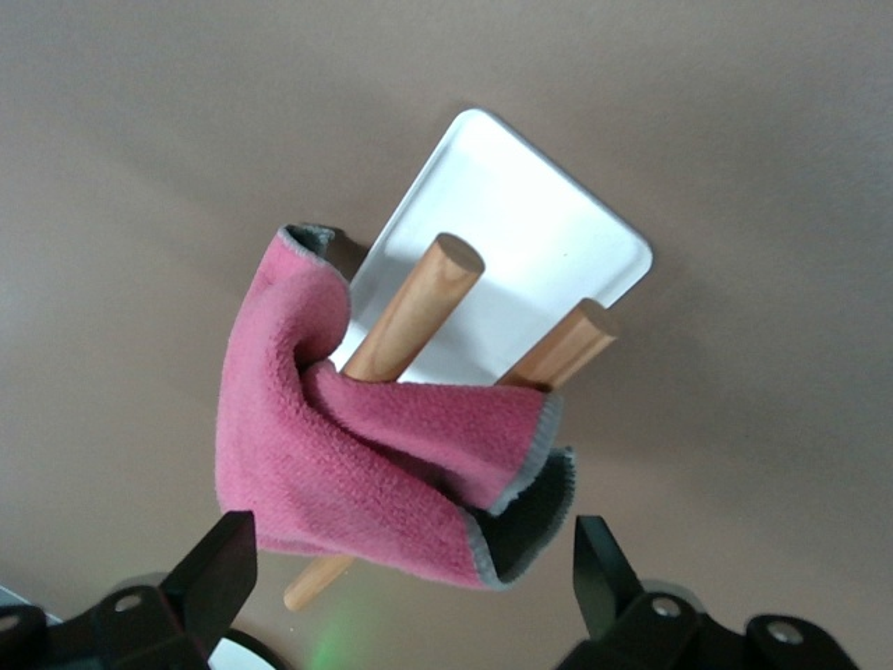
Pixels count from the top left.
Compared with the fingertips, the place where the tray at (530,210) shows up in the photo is higher.
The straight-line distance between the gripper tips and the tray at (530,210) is 15cm.
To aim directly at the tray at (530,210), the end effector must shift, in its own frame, up.
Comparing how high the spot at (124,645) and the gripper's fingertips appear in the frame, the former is lower.
